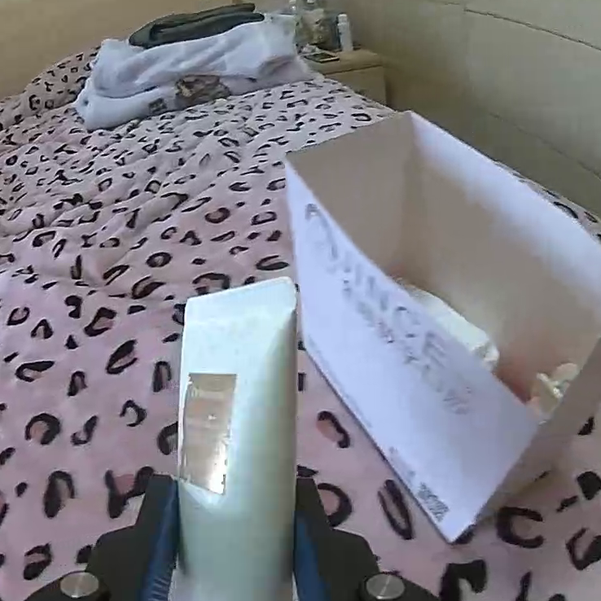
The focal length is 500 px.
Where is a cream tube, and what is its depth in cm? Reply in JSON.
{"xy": [232, 597], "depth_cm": 10.2}
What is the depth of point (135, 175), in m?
0.727
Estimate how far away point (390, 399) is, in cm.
26.8
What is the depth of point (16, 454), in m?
0.380
